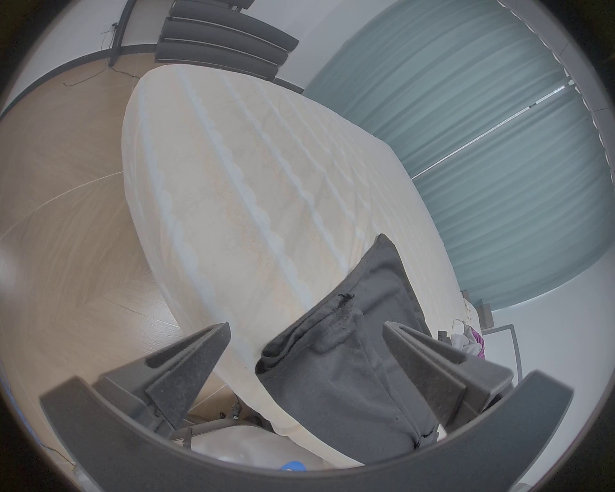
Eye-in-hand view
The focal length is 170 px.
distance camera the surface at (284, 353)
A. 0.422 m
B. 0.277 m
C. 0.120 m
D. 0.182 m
C. 0.120 m
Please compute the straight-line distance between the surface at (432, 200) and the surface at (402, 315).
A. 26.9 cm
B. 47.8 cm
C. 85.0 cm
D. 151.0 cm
D. 151.0 cm
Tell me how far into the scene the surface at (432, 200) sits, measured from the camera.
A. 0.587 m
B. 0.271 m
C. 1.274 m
C. 1.274 m
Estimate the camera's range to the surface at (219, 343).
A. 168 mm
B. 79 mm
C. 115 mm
B. 79 mm
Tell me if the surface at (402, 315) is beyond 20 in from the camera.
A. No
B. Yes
A. No
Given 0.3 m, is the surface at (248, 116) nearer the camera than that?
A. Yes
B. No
A. Yes
